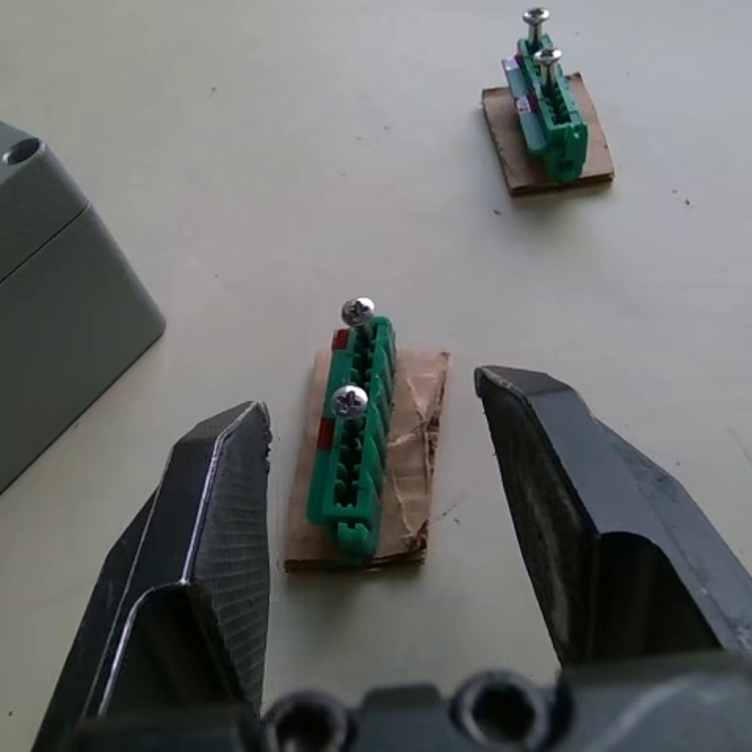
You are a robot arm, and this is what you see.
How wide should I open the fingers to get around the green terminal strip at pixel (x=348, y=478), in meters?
0.013 meters
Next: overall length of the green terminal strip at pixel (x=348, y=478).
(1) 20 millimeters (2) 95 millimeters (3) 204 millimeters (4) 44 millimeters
4
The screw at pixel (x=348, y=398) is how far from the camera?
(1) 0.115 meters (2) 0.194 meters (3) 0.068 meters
1
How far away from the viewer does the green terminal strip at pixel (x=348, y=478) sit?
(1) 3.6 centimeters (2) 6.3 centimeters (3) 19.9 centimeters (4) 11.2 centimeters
4
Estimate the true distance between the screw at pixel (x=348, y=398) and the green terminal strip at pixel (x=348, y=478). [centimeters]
1.5 centimeters
